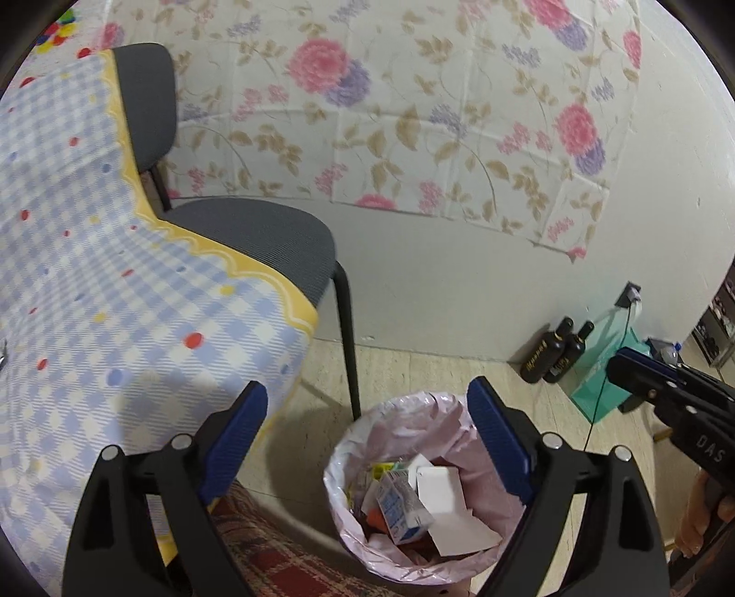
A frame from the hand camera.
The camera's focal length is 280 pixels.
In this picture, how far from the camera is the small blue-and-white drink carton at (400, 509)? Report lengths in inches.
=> 13.0 in
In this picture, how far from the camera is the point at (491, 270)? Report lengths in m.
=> 0.605 m
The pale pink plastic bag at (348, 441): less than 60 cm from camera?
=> yes
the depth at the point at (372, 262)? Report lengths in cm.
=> 62.4 cm
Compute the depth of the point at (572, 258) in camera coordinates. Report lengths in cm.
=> 55.2 cm
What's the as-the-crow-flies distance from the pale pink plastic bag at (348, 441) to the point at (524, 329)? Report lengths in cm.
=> 62.1 cm
